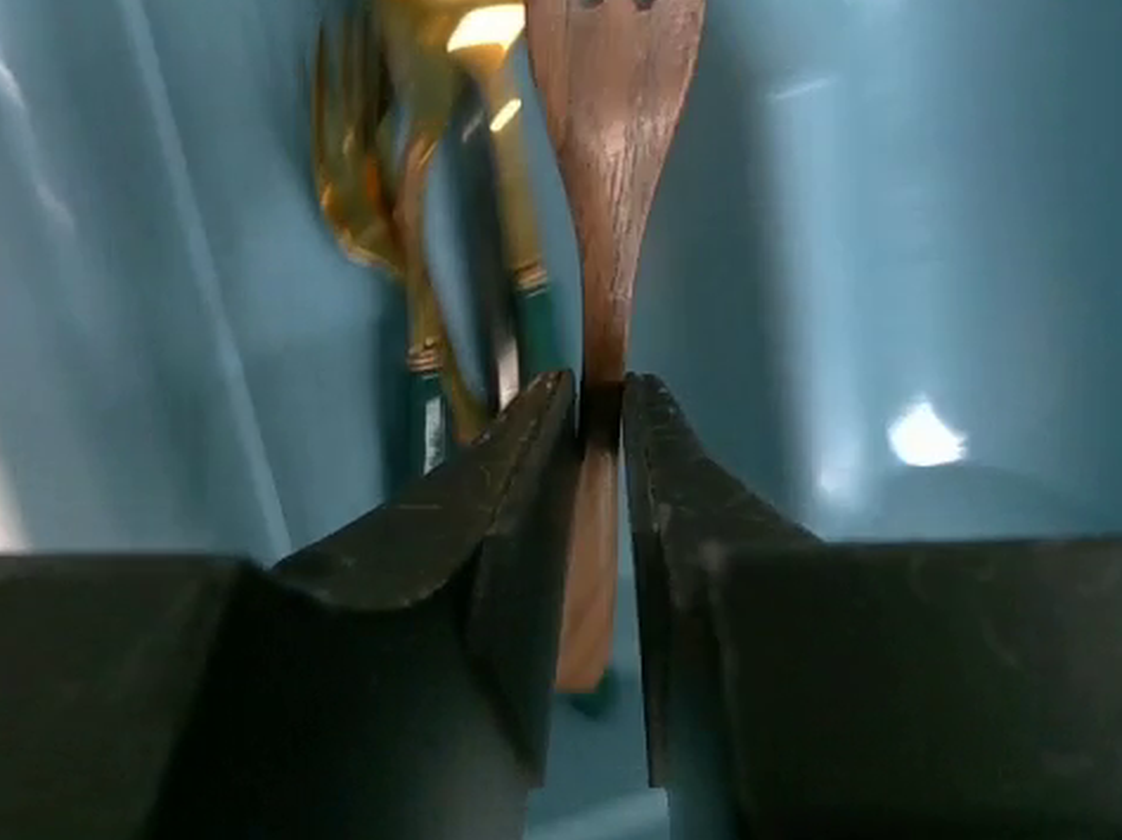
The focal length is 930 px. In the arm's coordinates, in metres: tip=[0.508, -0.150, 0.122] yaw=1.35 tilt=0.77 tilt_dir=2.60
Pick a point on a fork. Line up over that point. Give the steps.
Fork: at (614, 53)
Spot straight below the gripper: (593, 391)
Gap right in the picture ~ 0.002 m
Gap up in the picture ~ 0.053 m
Picture right, in the arm's axes = (cos(yaw), sin(yaw)) = (cos(1.35), sin(1.35)) = (0.219, 0.976)
Picture up, in the arm's axes = (-sin(yaw), cos(yaw)) = (-0.976, 0.219)
Move = gap right * picture right + gap up * picture up = 0.002 * (0.219, 0.976) + 0.053 * (-0.976, 0.219) = (-0.051, 0.014) m
Goal = tip + move = (0.508, -0.150) + (-0.051, 0.014) = (0.457, -0.136) m
Distance to move = sqrt((-0.051)**2 + 0.014**2) = 0.053 m
Lined up before the move (within 0.02 m)? 0.053 >= 0.02, so no
